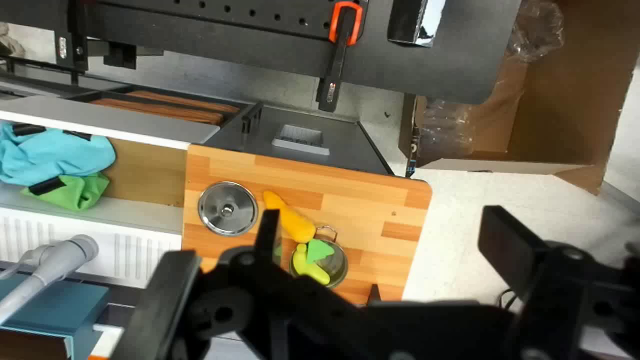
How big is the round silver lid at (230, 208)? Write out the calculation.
Actual size ~ 9.5 cm
Edges: (198, 208), (257, 208)
Apparent size = 257 - 198 = 59 px
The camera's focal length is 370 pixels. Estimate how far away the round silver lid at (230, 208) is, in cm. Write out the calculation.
Depth = focal length * actual size / apparent size = 370 * 9.5 / 59 = 59.6 cm
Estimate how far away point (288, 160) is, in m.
0.573
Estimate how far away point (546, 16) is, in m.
0.932
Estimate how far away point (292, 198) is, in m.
0.597
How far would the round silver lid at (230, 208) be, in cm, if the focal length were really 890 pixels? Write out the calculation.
Depth = focal length * actual size / apparent size = 890 * 9.5 / 59 = 143.3 cm
